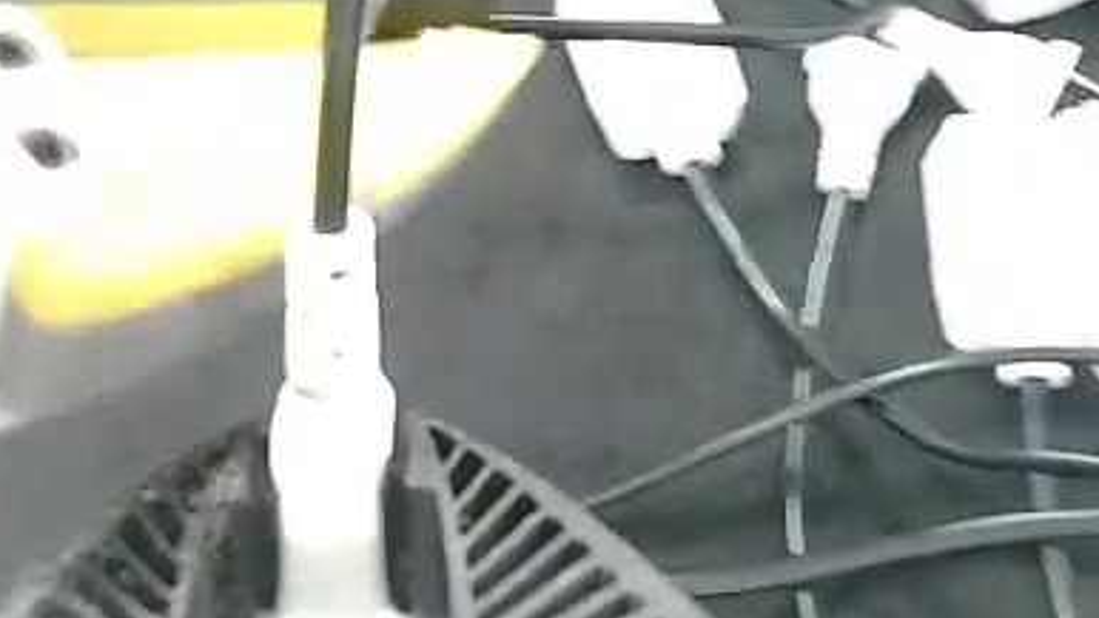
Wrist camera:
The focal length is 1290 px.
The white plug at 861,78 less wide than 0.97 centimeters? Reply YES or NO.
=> NO
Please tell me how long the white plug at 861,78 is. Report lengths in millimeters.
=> 34 millimeters
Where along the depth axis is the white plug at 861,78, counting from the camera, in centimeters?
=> 29.0 centimeters
